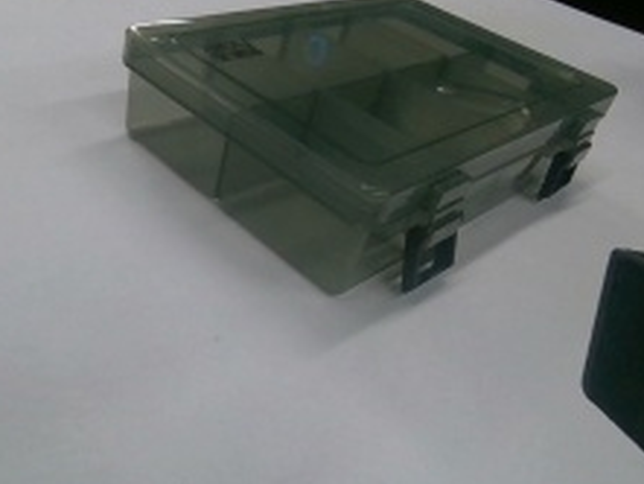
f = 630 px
Question: How much distance separates the camera from pixel (x=630, y=153)? (Unit: inches) Just the number.
Answer: 15.7

Question: Need the closer of pixel (x=16, y=339) and the box at (x=362, y=129) to the camera.
Answer: pixel (x=16, y=339)

Question: Please estimate how far pixel (x=260, y=479) lies from pixel (x=450, y=307). (Unit: inches) Just the number.
Answer: 4.2

